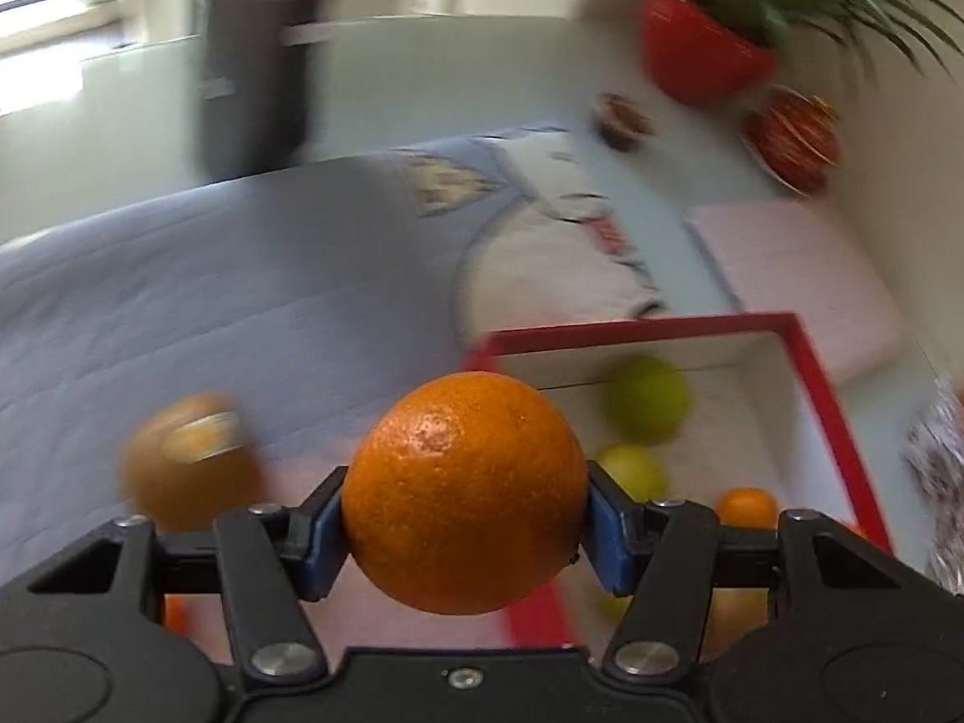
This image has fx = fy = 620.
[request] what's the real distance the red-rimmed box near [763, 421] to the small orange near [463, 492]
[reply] 33.9 cm
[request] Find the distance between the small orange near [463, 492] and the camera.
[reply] 10.9 cm
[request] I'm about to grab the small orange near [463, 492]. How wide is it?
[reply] 5.0 cm
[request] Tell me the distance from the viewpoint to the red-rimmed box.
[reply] 38.0 cm
